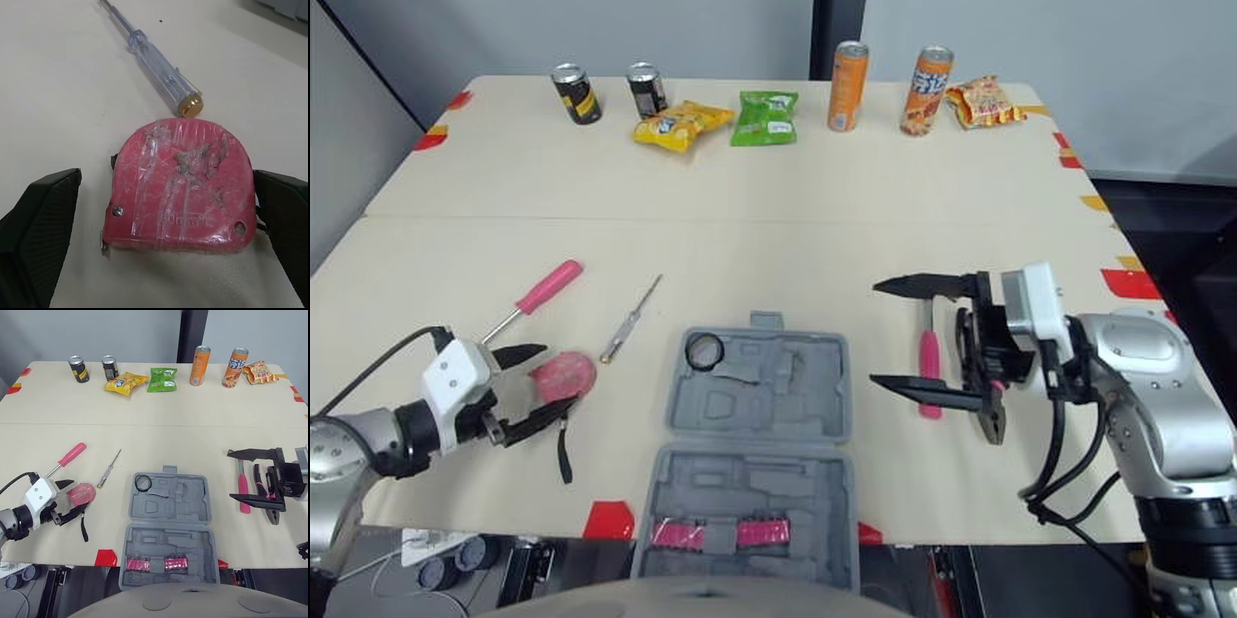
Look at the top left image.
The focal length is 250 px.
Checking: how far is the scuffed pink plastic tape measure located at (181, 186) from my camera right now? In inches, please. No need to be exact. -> 4 in
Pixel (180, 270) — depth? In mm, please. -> 94 mm
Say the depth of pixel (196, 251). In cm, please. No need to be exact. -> 9 cm
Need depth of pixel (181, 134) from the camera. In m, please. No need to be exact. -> 0.10 m
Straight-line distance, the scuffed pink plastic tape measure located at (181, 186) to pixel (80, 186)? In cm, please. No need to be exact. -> 5 cm
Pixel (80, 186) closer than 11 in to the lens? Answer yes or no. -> Yes
